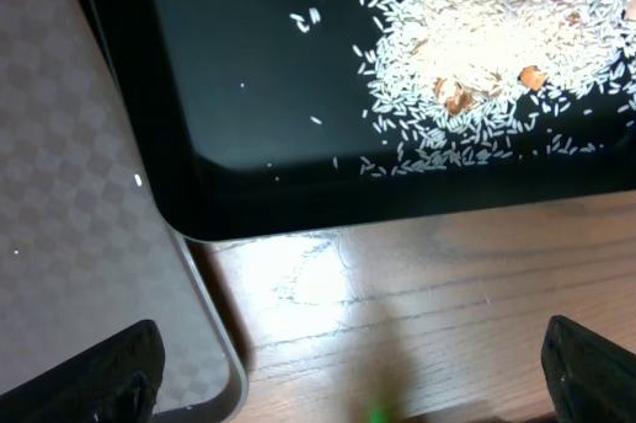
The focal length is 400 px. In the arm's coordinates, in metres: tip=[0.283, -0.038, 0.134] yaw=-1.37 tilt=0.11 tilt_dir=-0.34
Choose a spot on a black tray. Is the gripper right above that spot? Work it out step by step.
Black tray: pixel (193, 41)
Where the gripper would land: (332, 188)
Gap right in the picture ≈ -0.069 m
Gap up in the picture ≈ 0.077 m
Picture right, in the arm's axes = (cos(yaw), sin(yaw)) = (cos(-1.37), sin(-1.37)) = (0.199, -0.980)
Picture up, in the arm's axes = (-sin(yaw), cos(yaw)) = (0.980, 0.199)
Move = gap right × picture right + gap up × picture up = -0.069 × (0.199, -0.980) + 0.077 × (0.980, 0.199) = (0.062, 0.083) m
New position = tip + move = (0.283, -0.038) + (0.062, 0.083) = (0.345, 0.045) m
Distance to move = √(0.062² + 0.083²) = 0.104 m
Lined up (within 0.02 m)? 0.104 ≥ 0.02, so no
